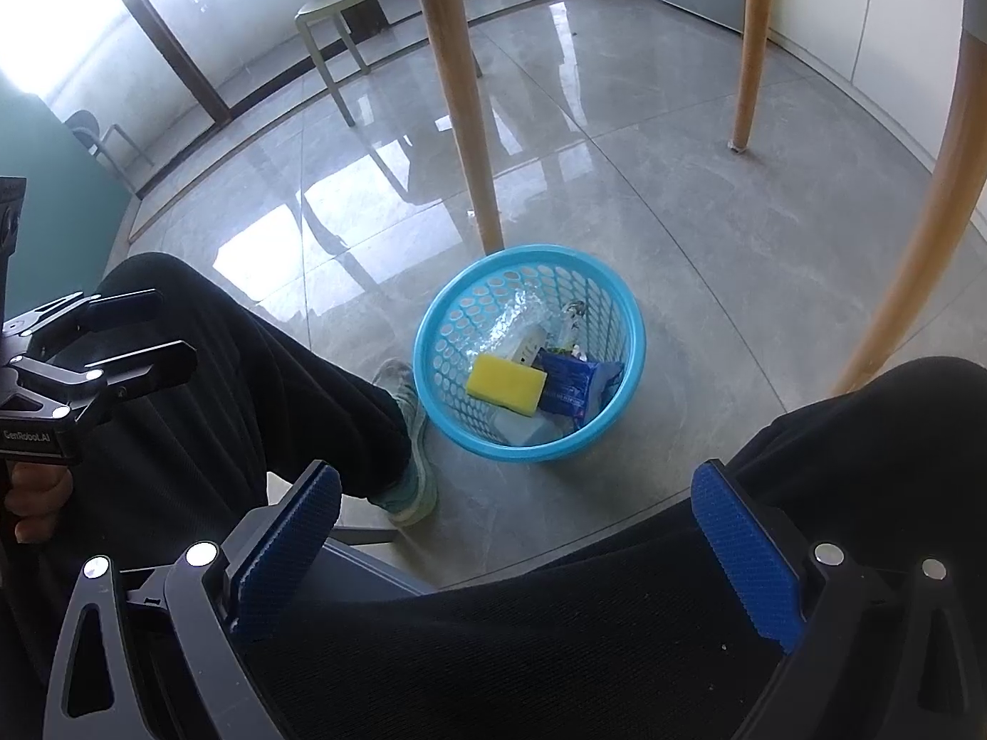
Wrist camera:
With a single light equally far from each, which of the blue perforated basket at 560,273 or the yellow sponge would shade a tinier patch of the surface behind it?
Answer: The yellow sponge.
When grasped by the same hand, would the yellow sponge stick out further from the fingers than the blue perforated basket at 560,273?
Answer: No.
